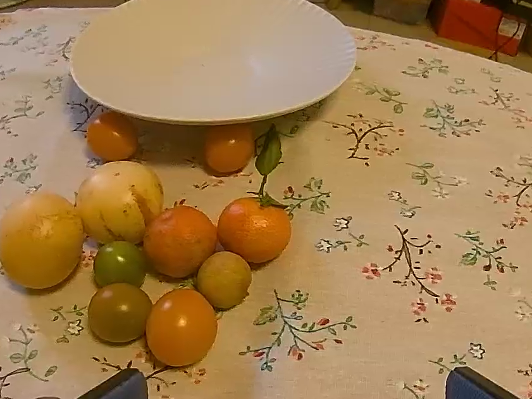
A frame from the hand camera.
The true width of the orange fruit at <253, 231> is 37 mm.
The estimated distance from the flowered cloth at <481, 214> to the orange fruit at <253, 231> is 149 mm.
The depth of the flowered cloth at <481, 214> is 284 mm.
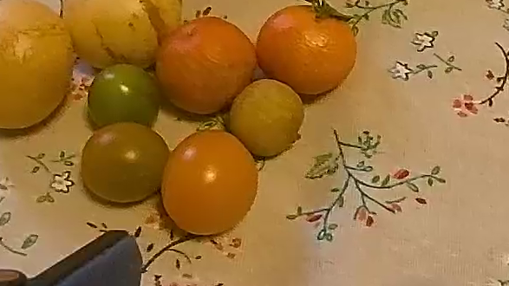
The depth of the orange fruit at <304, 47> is 237 mm.
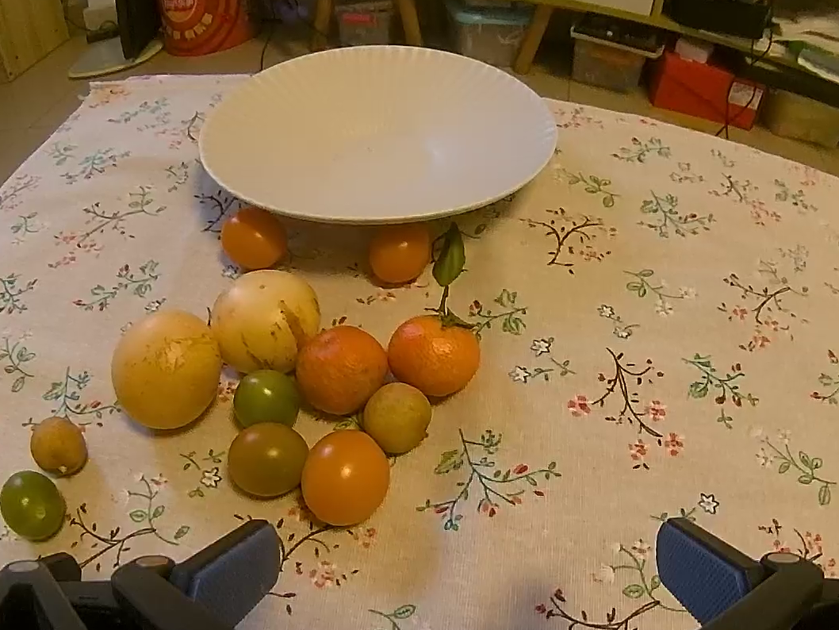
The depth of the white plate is 362 mm.
